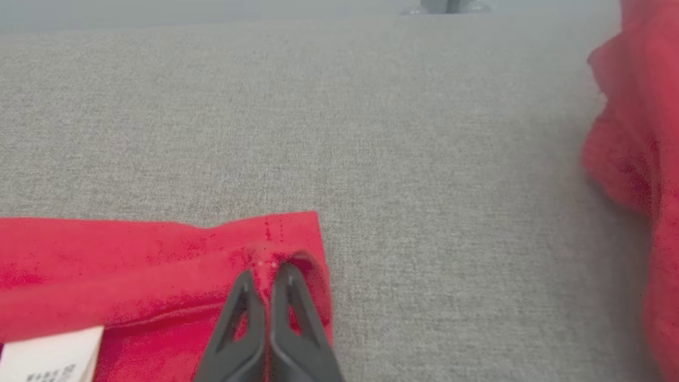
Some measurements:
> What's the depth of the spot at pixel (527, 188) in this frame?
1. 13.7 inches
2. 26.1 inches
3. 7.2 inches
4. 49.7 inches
3
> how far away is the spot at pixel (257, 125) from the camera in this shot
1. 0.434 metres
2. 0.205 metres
2
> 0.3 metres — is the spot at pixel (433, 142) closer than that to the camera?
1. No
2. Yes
2
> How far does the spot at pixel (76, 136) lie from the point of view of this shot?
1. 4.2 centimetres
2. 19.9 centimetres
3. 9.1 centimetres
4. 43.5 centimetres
2
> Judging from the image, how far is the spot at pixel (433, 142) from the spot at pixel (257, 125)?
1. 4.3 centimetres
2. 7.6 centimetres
2
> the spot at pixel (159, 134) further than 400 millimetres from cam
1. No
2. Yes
1
